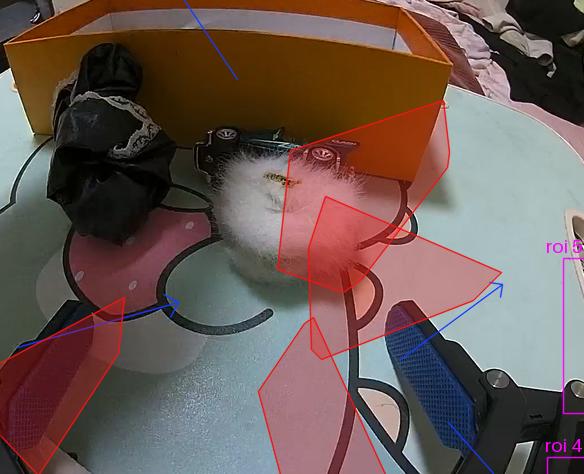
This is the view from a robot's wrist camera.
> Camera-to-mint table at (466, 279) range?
about 14 centimeters
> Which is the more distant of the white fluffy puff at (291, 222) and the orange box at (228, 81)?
the orange box
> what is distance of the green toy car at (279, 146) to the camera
about 14 centimeters
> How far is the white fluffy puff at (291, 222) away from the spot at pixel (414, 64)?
about 9 centimeters
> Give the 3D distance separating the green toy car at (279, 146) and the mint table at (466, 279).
about 10 centimeters
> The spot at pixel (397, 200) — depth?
about 17 centimeters
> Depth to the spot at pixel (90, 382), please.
about 9 centimeters
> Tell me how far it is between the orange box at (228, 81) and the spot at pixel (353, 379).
about 13 centimeters
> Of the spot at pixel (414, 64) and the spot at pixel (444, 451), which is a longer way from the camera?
the spot at pixel (414, 64)
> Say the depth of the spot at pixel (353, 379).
about 11 centimeters
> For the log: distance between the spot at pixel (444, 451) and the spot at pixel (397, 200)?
about 12 centimeters
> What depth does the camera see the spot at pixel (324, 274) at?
about 13 centimeters
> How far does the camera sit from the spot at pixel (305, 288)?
about 13 centimeters
